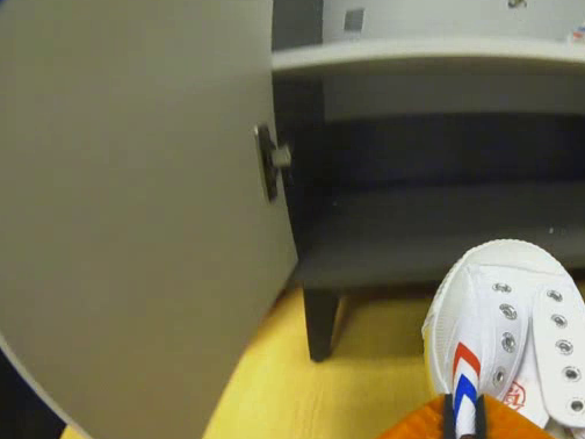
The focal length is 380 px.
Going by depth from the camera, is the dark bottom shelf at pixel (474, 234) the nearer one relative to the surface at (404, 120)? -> yes
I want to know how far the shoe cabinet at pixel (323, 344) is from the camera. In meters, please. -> Approximately 0.339 m.
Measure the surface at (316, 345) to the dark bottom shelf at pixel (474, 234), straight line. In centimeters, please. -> They're about 19.2 cm apart.
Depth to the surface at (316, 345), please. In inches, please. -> The depth is 13.3 in.
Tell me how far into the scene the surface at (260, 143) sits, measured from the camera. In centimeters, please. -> It's 24.8 cm away.
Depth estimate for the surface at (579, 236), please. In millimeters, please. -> Around 251 mm.
